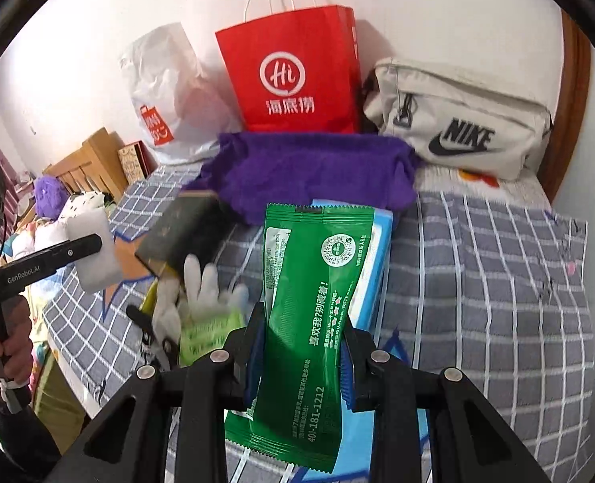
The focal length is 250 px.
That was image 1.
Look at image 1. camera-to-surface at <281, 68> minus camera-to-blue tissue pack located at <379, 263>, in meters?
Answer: 0.141 meters.
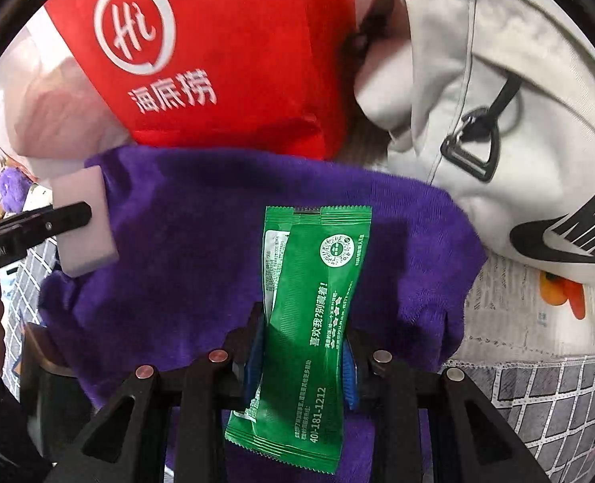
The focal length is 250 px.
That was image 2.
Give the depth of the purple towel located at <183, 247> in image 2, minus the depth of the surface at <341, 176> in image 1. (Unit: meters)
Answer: -0.196 meters.
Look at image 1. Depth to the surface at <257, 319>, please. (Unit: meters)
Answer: 0.098 meters.
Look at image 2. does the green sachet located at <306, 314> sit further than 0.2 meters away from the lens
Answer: No.
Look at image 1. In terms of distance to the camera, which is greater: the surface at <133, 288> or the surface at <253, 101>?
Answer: The surface at <253, 101>.
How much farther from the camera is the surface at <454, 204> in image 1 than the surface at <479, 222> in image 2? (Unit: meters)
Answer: 0.179 meters.
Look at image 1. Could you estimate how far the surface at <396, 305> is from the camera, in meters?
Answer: 0.231 meters.
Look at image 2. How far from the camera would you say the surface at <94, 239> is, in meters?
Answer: 0.139 meters.
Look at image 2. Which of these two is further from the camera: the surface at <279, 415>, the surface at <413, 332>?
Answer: The surface at <413, 332>.
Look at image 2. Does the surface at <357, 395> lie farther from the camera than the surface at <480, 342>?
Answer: No.
